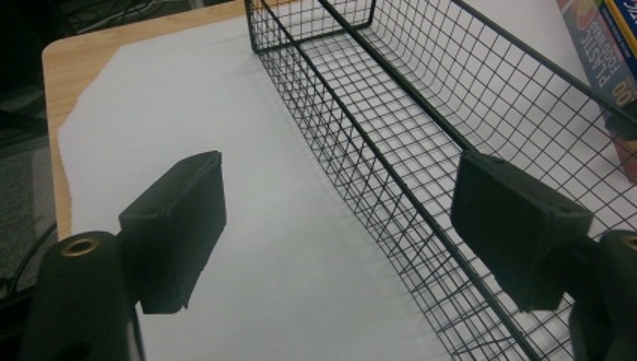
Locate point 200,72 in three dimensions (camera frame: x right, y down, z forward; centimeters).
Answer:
(-12.0, -10.9, 32.9)

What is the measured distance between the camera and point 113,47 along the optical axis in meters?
0.36

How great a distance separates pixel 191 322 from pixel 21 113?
1353 millimetres

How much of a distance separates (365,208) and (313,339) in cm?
9.4

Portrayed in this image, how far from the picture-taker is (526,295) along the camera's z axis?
3.19 inches

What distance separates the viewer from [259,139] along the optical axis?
0.924ft

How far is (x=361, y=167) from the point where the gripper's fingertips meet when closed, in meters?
0.16

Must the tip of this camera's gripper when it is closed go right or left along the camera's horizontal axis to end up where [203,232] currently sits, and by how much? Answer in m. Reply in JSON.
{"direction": "left", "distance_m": 0.036}

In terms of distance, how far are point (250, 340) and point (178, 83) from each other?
0.25 metres

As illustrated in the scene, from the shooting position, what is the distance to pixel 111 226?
230mm

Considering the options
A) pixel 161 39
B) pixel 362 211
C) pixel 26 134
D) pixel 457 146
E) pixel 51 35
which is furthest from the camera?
pixel 51 35

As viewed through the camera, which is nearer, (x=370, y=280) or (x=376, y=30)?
(x=370, y=280)

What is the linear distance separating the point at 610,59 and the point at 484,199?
0.34 m

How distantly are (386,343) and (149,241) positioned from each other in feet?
0.55

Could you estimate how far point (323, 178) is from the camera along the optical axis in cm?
26.0

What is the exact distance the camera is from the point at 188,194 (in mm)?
79

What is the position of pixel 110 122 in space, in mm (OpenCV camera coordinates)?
(-186, -52, 289)

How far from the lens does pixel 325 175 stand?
0.26m

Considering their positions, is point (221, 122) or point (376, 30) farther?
point (376, 30)

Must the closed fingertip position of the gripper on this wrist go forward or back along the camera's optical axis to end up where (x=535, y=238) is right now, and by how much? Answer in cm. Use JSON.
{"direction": "back", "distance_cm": 3.1}

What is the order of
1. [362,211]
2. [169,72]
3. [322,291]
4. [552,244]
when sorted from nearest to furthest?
1. [552,244]
2. [322,291]
3. [362,211]
4. [169,72]

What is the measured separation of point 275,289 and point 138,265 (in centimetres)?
14.7

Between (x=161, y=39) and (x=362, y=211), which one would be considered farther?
(x=161, y=39)

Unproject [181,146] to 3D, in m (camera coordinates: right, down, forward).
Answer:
(-0.116, -0.029, 0.274)

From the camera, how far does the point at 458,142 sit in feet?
0.41

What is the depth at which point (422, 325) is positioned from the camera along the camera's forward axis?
199 millimetres

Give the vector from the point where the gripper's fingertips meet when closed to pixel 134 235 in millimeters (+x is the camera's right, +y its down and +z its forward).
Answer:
(-44, 16, -38)
